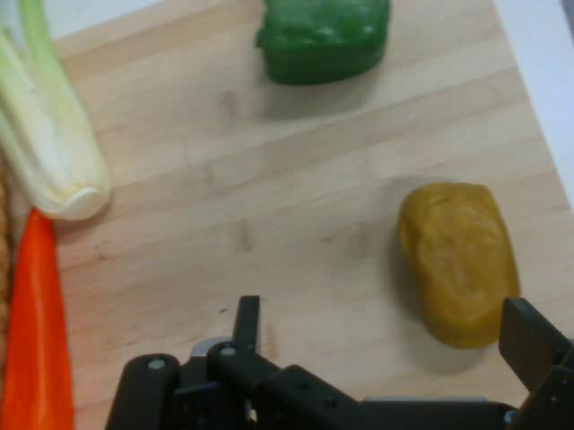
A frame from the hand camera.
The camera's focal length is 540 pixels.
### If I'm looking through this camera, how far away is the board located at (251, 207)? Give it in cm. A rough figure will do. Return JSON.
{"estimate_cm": 37}

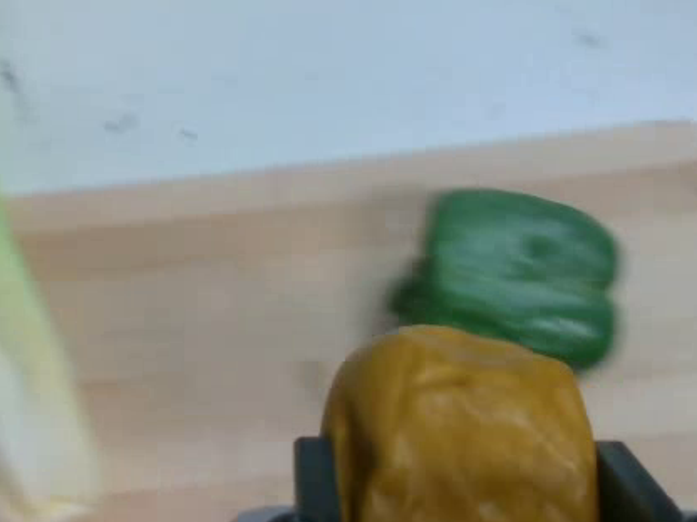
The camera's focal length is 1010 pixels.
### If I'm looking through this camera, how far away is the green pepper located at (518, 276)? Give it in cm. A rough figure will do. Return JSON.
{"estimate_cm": 39}

